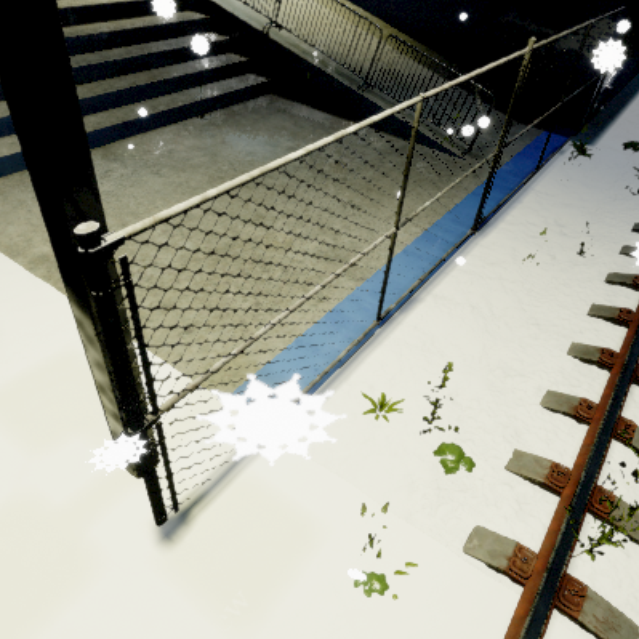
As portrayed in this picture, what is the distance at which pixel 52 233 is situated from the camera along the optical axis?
224 centimetres

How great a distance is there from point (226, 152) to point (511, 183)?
13.8ft

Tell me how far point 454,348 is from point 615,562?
210 cm

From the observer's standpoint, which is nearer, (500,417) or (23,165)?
(500,417)

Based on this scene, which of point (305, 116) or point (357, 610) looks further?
point (305, 116)

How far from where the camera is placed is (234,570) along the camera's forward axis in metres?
2.94

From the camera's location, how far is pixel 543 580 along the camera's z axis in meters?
2.81

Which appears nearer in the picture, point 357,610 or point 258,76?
point 357,610

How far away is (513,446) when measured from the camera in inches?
151

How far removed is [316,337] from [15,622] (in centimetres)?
287

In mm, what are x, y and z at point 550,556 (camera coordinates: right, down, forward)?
(1402, 1435, 3030)

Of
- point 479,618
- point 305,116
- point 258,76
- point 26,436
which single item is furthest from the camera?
point 258,76

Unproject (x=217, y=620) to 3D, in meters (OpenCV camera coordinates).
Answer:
(-0.54, 1.60, 2.74)

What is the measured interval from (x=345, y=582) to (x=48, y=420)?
229cm

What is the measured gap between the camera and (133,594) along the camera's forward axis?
2807 mm

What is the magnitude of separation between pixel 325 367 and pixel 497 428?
1475mm

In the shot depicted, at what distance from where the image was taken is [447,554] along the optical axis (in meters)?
3.07

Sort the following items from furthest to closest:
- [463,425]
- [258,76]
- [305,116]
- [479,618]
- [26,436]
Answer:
1. [258,76]
2. [305,116]
3. [463,425]
4. [26,436]
5. [479,618]

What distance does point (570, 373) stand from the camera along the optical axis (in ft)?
14.6

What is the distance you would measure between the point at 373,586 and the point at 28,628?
5.92ft

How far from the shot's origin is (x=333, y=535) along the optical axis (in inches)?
123

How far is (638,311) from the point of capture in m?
5.02

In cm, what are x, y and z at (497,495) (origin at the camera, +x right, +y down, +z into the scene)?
(124, 122, 349)
